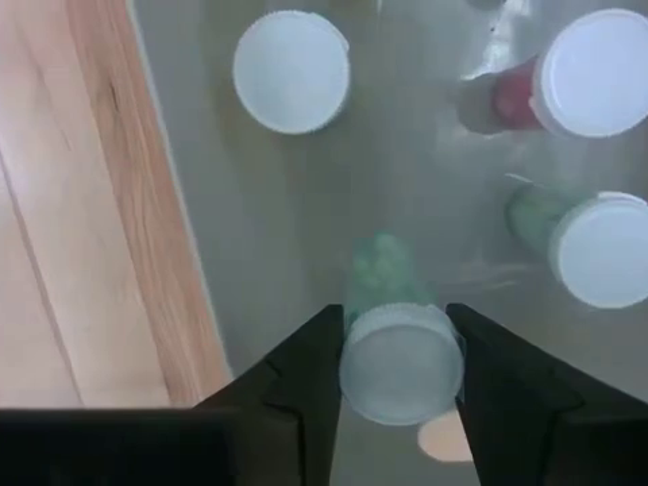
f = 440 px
### Tell me: the green-tinted bottle at (398, 354) or the spot at (593, 439), which is nearer the camera? Reply in plain English.
The closer one is the spot at (593, 439).

### Please compute the straight-line distance between the green-tinted bottle at (398, 354) and the spot at (593, 439). Reply in plain English.
I'd say 4.1 cm.

### How far from the camera would you say the spot at (292, 165) is? Reply in plain English.
The camera is 17.1 cm from the spot at (292, 165).

### The spot at (60, 76) — depth? Reply in plain English.
The depth is 17.6 cm.

### So how far away from us is the spot at (204, 303) in this picture? Reply in plain English.
Somewhere near 19.2 cm.

### Looking at this photo, what's the depth of the spot at (91, 201)? Reply in plain English.
That's 18.7 cm.

### How far off is the spot at (91, 272) from whoever took this picture? Reply in plain English.
Roughly 19.6 cm from the viewpoint.

